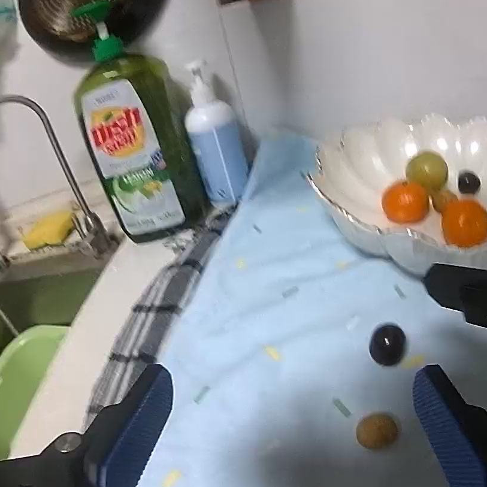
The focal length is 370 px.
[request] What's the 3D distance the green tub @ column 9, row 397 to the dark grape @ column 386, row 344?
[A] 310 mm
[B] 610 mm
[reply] B
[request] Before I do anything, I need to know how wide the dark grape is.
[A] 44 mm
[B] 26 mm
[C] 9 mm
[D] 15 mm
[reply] B
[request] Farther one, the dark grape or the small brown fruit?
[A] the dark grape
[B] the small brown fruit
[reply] A
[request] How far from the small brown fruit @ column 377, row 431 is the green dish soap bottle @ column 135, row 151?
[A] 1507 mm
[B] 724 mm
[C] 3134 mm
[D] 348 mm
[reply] D
